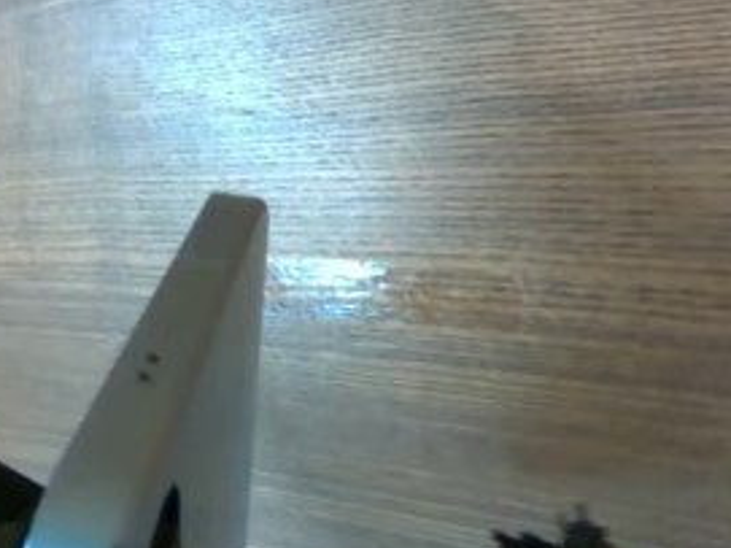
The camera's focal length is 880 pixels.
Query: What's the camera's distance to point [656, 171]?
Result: Approximately 21.8 centimetres.
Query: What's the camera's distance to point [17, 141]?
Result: Approximately 31.7 centimetres.
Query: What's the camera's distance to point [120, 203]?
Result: Approximately 29.6 centimetres.
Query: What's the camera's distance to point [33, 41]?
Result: Approximately 31.1 centimetres.
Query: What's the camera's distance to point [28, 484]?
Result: Approximately 14.8 centimetres.
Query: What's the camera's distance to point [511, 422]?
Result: Approximately 23.8 centimetres.
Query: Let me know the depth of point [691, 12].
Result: Approximately 21.3 centimetres.
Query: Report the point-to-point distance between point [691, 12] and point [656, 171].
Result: Approximately 3.9 centimetres.
